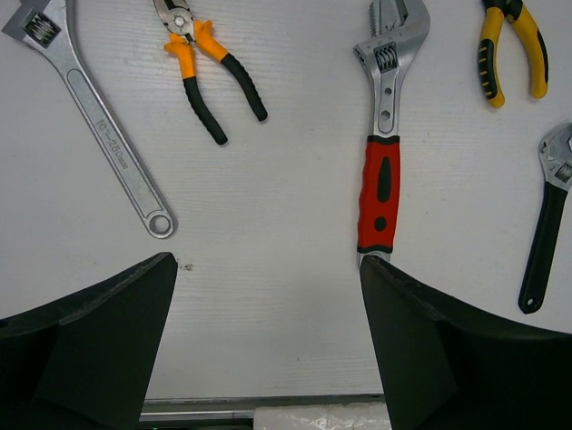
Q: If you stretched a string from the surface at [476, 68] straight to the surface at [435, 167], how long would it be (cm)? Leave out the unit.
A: 9.5
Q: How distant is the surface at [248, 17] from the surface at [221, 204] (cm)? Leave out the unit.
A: 16.0
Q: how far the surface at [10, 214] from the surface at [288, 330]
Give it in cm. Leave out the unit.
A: 27.3
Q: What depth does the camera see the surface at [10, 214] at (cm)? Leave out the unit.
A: 30.5
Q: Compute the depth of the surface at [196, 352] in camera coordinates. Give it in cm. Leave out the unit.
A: 34.1
